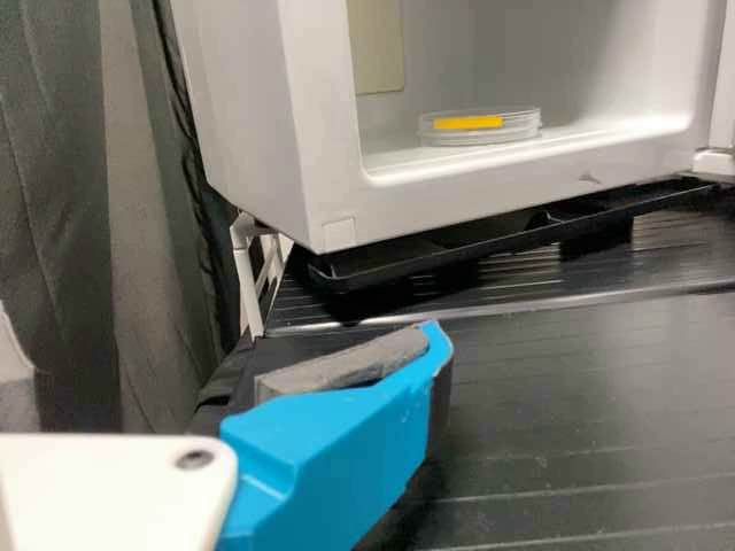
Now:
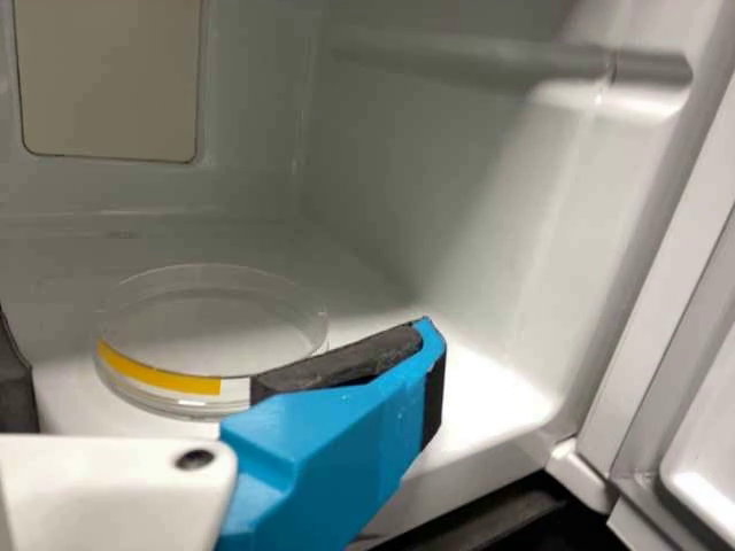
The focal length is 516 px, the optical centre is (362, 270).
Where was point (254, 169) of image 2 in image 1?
[437, 84]
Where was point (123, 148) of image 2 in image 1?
[360, 84]
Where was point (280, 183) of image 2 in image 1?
[456, 91]
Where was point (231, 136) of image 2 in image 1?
[421, 63]
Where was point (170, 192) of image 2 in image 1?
[389, 110]
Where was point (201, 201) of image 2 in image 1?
[407, 113]
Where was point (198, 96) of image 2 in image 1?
[399, 40]
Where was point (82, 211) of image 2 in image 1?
hidden
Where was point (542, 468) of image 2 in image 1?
[690, 174]
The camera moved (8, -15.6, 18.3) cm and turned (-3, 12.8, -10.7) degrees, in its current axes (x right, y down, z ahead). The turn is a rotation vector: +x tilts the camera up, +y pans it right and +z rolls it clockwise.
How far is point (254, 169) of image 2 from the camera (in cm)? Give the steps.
Same point in image 1: (437, 84)
Lens distortion: small
With the camera's turn undone = (437, 84) rotated by (3, -12.8, 10.7) degrees = (358, 63)
Parallax in y = 63 − 169 = -106 px
Pixels from centre = 63 − 270 = -207 px
Depth = (focal length × move down − pixels from centre × move ahead) / parallax = (516 × (-15.6) − (-207) × 18.3) / (-106) = (-8049.6 − (-3788.1)) / (-106) = -4261.5 / (-106) = 40.2 cm
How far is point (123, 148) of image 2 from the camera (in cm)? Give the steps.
Same point in image 1: (360, 84)
Lens distortion: small
With the camera's turn undone = (360, 84) rotated by (3, -12.8, 10.7) degrees = (281, 41)
Parallax in x = 281 − 123 = 158 px
Pixels from centre = 281 − 362 = -81 px
Depth = (focal length × move right − pixels from centre × move ahead) / parallax = (516 × 8 − (-81) × 18.3) / 158 = (4128 − (-1482.3)) / 158 = 5610.3 / 158 = 35.5 cm
